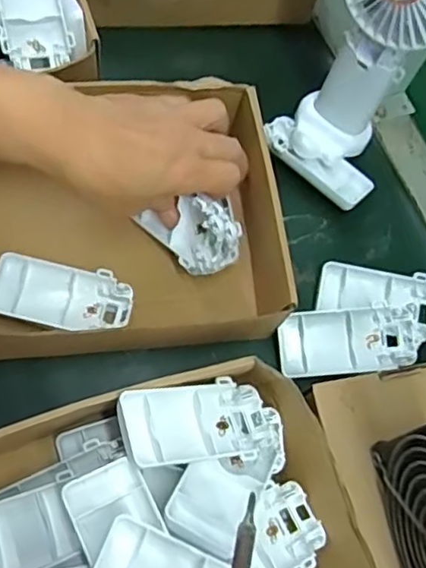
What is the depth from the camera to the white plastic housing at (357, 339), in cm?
43.4
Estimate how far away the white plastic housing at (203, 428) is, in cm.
35.8
